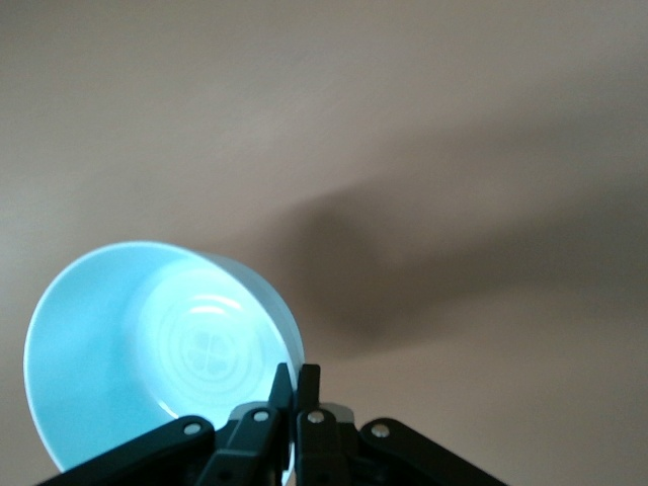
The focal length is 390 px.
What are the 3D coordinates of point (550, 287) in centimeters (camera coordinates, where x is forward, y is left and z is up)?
(25.1, -14.4, -2.7)

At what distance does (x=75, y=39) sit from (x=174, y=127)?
9.2cm

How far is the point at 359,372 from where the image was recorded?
298 millimetres

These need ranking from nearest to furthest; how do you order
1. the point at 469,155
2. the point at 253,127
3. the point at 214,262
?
the point at 214,262
the point at 469,155
the point at 253,127

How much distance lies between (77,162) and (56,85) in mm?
56

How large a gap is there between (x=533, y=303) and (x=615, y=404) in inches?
3.63

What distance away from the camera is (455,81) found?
230mm

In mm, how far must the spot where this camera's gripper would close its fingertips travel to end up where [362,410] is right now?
164

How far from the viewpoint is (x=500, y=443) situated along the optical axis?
0.29 m

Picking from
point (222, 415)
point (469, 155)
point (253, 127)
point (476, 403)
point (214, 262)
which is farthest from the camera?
point (476, 403)

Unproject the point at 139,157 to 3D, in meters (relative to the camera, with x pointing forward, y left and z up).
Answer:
(0.288, 0.138, 0.064)

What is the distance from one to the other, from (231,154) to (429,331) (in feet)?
0.61

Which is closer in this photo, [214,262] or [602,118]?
[214,262]

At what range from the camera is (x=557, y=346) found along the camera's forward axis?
10.26 inches

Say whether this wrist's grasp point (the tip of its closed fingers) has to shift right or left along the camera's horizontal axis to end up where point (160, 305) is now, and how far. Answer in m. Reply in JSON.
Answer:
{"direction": "left", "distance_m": 0.076}

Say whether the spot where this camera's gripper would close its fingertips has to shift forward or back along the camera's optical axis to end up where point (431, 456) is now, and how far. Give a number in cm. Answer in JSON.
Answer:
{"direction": "back", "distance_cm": 6.5}

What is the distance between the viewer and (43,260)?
334 mm

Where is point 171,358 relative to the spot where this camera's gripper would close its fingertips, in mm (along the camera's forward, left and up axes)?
(44, 72, -1)

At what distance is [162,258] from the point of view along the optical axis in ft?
0.63

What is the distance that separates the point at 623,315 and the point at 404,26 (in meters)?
0.22

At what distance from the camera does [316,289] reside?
287 millimetres

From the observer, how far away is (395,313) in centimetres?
27.9

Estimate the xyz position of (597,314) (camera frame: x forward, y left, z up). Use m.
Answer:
(0.249, -0.174, -0.045)

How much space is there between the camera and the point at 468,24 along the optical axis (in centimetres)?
22.0

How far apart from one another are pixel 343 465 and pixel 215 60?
0.25m

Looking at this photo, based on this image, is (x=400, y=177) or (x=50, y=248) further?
(x=50, y=248)

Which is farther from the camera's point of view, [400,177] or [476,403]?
[476,403]
